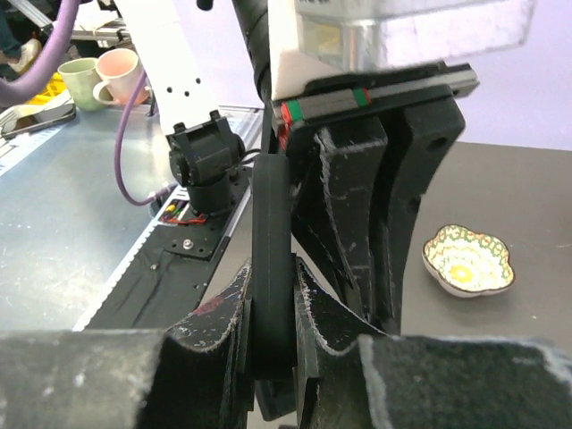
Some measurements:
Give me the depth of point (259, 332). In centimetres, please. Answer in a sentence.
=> Point (259, 332) lies at roughly 7.5 cm from the camera.
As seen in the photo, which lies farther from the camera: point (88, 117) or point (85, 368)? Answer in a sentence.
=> Of point (88, 117) and point (85, 368), the more remote from the camera is point (88, 117).
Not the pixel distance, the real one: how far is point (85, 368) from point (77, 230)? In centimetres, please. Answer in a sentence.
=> The real-world distance between point (85, 368) and point (77, 230) is approximately 57.0 cm.
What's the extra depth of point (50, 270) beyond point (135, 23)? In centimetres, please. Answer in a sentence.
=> The additional distance from the camera to point (50, 270), beyond point (135, 23), is 10.1 cm.
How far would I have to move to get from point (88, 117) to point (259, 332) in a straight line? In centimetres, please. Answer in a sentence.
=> Point (259, 332) lies at a distance from point (88, 117) of about 85.6 cm.
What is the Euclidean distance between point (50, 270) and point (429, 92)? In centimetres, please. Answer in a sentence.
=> The real-world distance between point (50, 270) and point (429, 92) is approximately 51.9 cm.
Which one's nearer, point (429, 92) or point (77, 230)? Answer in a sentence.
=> Comparing point (429, 92) and point (77, 230), the smaller distance from the camera belongs to point (429, 92).
